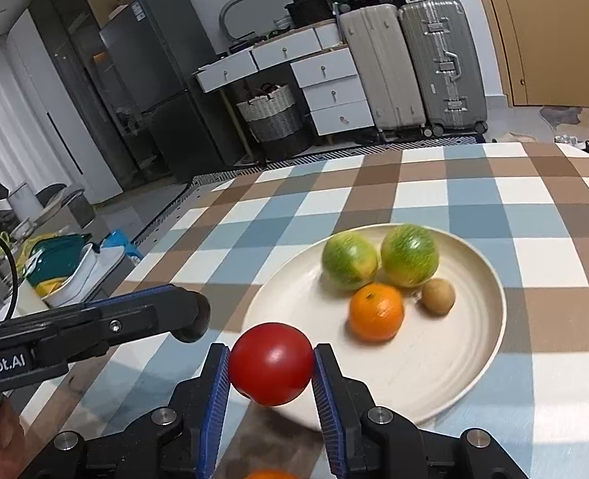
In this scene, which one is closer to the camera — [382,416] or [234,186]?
[382,416]

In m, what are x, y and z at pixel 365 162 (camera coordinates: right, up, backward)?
(0.117, 0.128, -0.528)

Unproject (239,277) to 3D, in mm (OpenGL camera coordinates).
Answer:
(-63, -43, -373)

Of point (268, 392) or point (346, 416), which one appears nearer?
point (346, 416)

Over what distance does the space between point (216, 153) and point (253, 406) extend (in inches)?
89.00

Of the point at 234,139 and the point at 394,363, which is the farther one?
the point at 234,139

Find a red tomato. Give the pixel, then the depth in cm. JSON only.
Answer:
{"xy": [271, 364], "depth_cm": 10.8}

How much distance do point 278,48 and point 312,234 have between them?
1.82 metres

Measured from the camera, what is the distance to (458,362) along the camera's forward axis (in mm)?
196

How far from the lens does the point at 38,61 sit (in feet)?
7.61

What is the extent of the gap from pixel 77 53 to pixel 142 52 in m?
1.04

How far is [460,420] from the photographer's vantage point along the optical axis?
0.539 ft

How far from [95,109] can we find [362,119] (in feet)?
7.94

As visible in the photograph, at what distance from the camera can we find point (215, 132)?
2.23 meters

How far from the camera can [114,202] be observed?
10.610 feet

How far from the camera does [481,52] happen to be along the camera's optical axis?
5.560ft

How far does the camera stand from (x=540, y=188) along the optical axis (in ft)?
1.06

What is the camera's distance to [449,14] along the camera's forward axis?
1.35 metres
